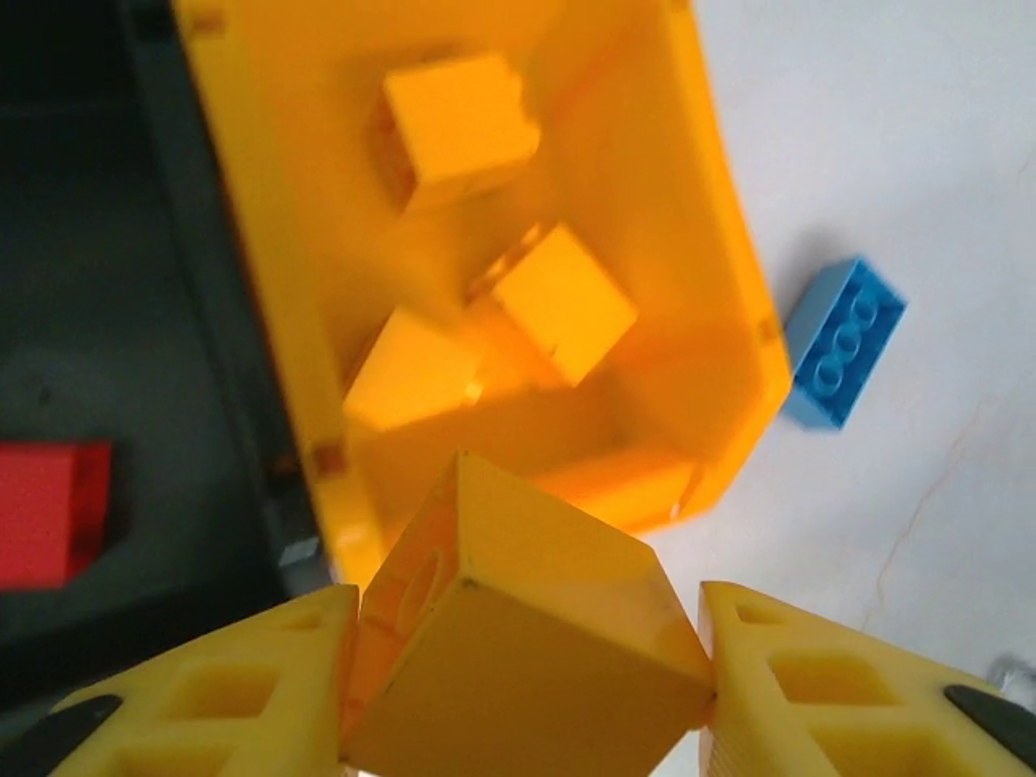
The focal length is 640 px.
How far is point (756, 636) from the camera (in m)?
0.074
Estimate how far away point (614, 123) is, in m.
0.183
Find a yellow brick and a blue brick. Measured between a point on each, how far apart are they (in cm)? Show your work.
Yellow brick: at (526, 640), depth ≈ 6.9 cm
Blue brick: at (839, 327), depth ≈ 24.4 cm
Difference across the image ≈ 13.3 cm
Depth difference = 24.4 - 6.9 = 17.5 cm
Total distance = sqrt(difference across the image^2 + depth difference^2) = sqrt(13.3^2 + 17.5^2) = 22.0 cm
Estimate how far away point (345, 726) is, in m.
0.075
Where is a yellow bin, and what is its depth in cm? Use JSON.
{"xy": [641, 444], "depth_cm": 21.7}
